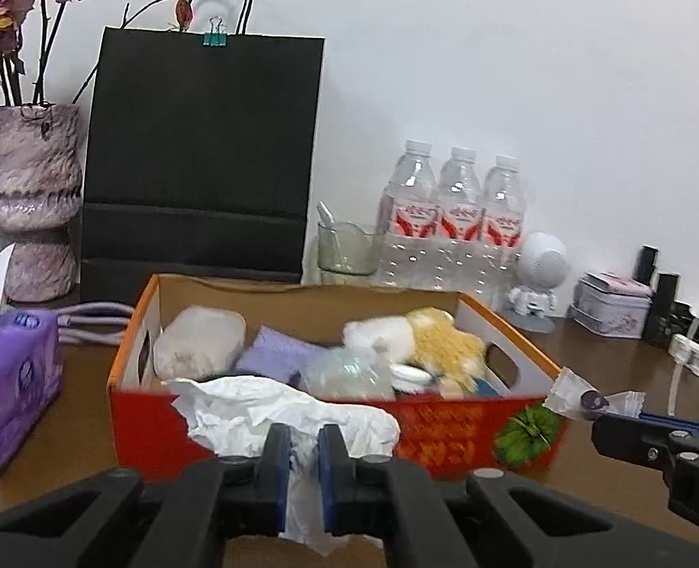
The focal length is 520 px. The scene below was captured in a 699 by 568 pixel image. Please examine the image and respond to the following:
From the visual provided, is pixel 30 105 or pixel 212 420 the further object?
pixel 30 105

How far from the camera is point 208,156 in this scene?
1.727 ft

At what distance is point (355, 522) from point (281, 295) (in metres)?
0.426

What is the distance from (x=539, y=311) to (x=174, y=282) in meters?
0.496

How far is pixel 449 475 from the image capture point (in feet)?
1.133

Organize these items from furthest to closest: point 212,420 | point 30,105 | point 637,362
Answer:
point 637,362 > point 30,105 > point 212,420

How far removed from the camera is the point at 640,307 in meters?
0.707

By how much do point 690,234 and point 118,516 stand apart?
964mm

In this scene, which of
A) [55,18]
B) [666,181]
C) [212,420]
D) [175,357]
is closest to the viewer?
[212,420]

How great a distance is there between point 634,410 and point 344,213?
1.721 ft

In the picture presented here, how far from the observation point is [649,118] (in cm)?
69.9

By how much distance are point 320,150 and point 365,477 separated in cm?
59.2

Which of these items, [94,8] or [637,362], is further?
[637,362]

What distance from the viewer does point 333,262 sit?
65.8 cm

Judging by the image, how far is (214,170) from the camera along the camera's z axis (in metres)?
0.531

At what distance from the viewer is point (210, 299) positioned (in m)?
0.494

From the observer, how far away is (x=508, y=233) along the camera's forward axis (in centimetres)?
66.1

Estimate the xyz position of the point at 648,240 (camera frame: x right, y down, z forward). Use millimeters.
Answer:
(506, -78, 763)

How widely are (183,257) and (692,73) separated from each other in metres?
0.853

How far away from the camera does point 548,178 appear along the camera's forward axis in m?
0.707

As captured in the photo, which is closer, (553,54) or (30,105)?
(30,105)

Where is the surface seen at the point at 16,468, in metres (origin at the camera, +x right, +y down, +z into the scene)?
(-0.220, 0.121, 0.274)

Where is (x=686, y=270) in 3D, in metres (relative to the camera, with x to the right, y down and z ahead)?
(0.617, -0.033, 0.794)
